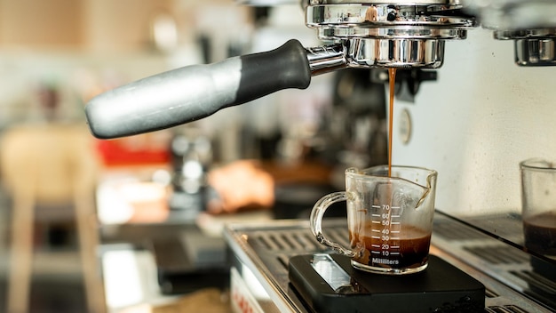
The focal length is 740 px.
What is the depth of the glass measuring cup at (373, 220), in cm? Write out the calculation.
Opposite edges: (309, 219), (433, 220)
Actual size ≈ 10.3 cm
Apparent size = √((433 - 309)² + (220 - 219)²) = 124 px
Distance from the camera = focal length · actual size / apparent size = 740 · 10.3 / 124 = 61.5 cm
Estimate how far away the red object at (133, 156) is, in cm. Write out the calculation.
Opposite edges: (99, 153), (169, 150)
Actual size ≈ 26.4 cm
Apparent size = √((169 - 99)² + (153 - 150)²) = 70 px
Distance from the camera = focal length · actual size / apparent size = 740 · 26.4 / 70 = 279.1 cm
